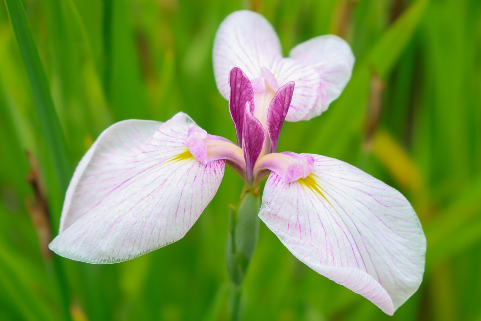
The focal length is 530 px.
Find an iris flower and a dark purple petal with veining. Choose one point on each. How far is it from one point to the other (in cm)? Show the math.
Iris flower: pixel (298, 187), depth ≈ 22.0 cm
Dark purple petal with veining: pixel (252, 141), depth ≈ 22.3 cm
Gap in the image plane ≈ 2.7 cm
Depth gap = 22.3 - 22.0 = 0.3 cm
Distance = √(gap in the image plane² + depth gap²) = √(2.7² + 0.3²) = 2.7 cm
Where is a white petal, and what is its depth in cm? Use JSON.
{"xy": [135, 192], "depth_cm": 21.4}
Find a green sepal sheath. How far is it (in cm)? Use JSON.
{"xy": [243, 234], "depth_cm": 23.0}
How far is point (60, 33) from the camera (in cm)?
28.1
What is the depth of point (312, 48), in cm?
28.7
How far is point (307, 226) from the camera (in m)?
0.208
